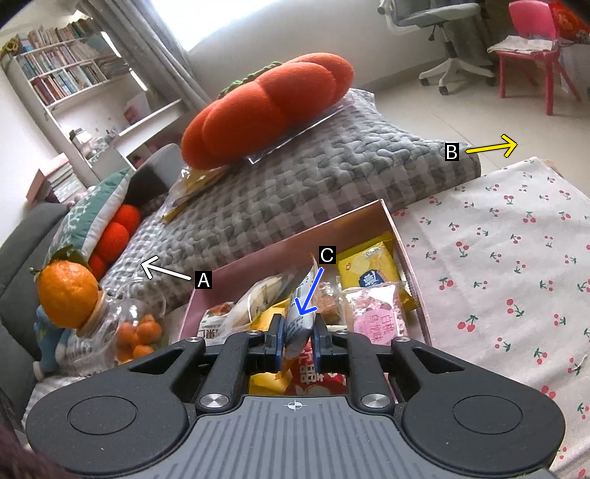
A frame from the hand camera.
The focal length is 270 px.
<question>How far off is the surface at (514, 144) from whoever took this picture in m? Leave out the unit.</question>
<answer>0.683</answer>
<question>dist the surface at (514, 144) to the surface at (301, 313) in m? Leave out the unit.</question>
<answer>1.033</answer>
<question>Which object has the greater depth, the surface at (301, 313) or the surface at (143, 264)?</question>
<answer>surface at (143, 264)</answer>
